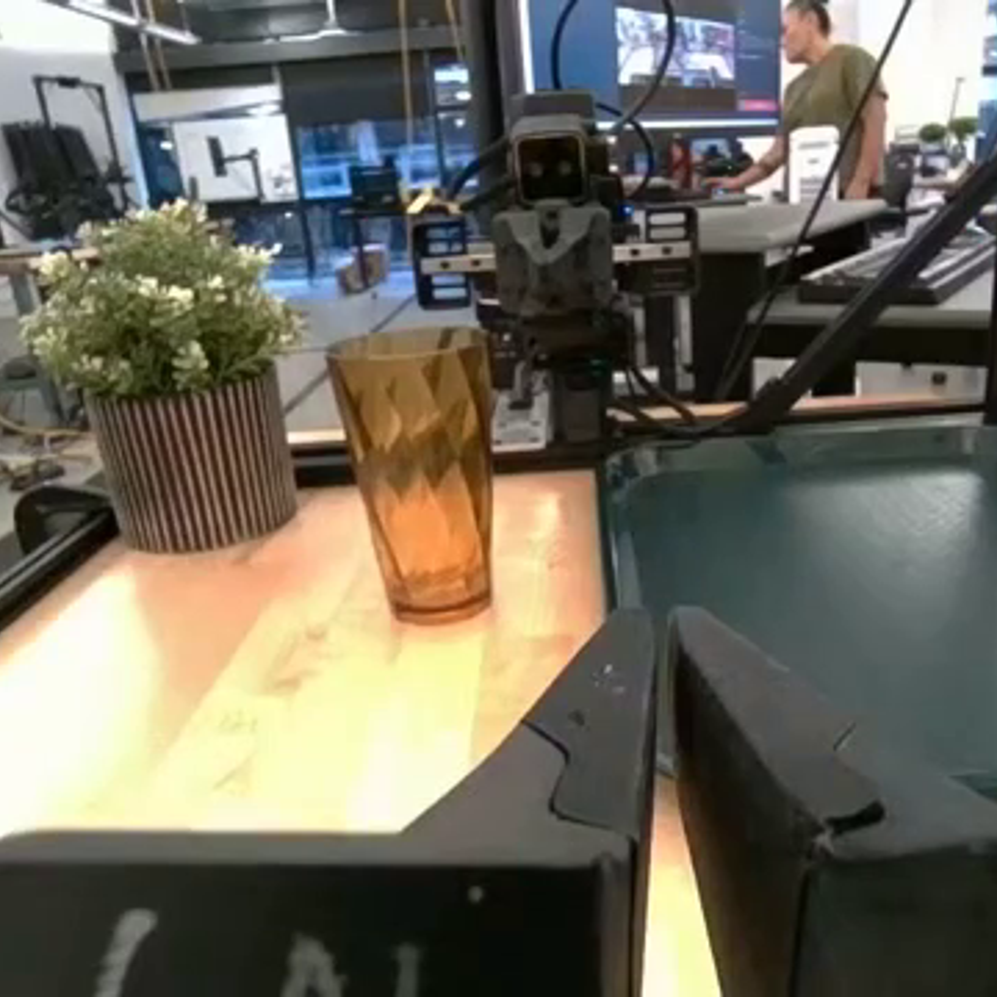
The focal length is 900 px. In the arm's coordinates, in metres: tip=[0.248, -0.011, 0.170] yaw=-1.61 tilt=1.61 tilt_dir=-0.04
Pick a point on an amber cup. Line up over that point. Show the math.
Amber cup: pixel (411, 375)
Where the gripper would land: below the picture
Offset right in the picture ≈ -0.098 m
Offset up in the picture ≈ 0.361 m
Picture right, in the arm's axes = (cos(yaw), sin(yaw)) = (cos(-1.61), sin(-1.61)) = (-0.039, -0.999)
Picture up, in the arm's axes = (-sin(yaw), cos(yaw)) = (0.999, -0.039)
Move = offset right × picture right + offset up × picture up = -0.098 × (-0.039, -0.999) + 0.361 × (0.999, -0.039) = (0.364, 0.084) m
Target = tip + move = (0.248, -0.011) + (0.364, 0.084) = (0.612, 0.073) m
Length of the move = √(0.364² + 0.084²) = 0.374 m
Lined up before the move (within 0.02 m)? 0.374 ≥ 0.02, so no
